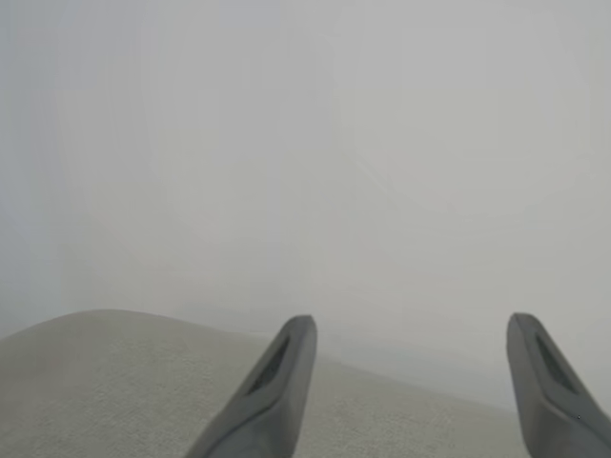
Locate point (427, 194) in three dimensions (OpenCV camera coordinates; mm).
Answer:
(134, -39, 512)

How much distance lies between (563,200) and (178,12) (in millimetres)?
513

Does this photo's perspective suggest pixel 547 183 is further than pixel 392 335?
No

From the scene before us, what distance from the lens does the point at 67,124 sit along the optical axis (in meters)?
0.854

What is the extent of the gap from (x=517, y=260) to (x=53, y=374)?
1.572ft

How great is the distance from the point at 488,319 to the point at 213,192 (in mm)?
409

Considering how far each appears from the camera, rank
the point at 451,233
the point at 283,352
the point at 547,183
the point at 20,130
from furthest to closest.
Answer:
the point at 20,130 → the point at 451,233 → the point at 547,183 → the point at 283,352

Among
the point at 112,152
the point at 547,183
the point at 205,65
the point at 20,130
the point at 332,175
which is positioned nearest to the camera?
the point at 547,183

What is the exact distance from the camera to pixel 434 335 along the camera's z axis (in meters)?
0.551

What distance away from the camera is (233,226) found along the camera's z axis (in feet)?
2.284

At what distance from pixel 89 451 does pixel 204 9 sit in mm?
499

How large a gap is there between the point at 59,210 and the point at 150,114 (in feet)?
1.081

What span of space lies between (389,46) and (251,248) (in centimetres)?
32.7

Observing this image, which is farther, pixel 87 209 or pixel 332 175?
pixel 87 209

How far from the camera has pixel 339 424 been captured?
367 mm

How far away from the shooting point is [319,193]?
59.3cm

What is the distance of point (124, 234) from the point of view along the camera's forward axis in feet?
2.788

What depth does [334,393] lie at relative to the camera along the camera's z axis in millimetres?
413

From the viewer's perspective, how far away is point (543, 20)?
0.407m

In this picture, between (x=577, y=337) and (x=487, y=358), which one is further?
(x=487, y=358)

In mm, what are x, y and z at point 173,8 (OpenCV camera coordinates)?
(-157, -269, 654)

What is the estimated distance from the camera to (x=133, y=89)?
2.411 feet

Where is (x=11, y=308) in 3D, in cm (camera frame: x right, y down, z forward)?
(-55.1, 15.5, 100.5)
